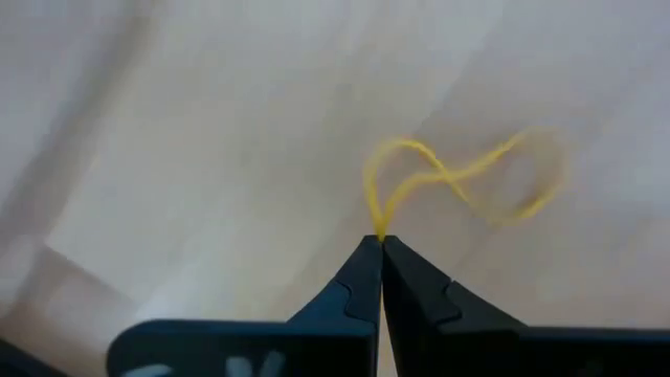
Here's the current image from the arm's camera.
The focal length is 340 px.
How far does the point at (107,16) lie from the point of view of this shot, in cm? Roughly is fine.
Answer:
11 centimetres
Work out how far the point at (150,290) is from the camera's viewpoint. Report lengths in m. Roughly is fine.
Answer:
0.15 metres
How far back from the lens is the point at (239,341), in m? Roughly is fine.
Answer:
0.04 metres
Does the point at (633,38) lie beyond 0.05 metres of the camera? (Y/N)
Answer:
Y
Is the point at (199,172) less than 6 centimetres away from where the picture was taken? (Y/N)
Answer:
N
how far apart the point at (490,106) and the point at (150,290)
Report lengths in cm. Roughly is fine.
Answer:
15 centimetres
